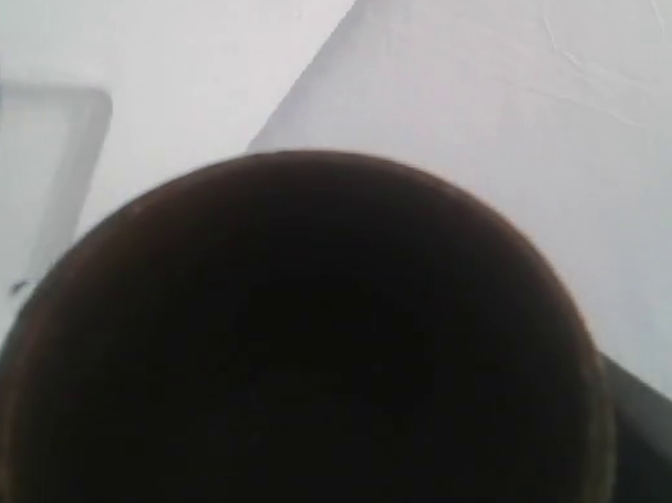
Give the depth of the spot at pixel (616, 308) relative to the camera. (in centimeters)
About 71.6 cm.
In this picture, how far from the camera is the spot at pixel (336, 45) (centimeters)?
About 80.7 cm.
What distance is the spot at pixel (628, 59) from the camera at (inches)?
32.9 in.
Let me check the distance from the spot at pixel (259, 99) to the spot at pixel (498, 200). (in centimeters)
Best guess: 31.7 cm.
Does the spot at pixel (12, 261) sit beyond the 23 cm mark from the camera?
yes
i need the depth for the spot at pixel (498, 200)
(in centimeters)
The depth is 76.0 cm.
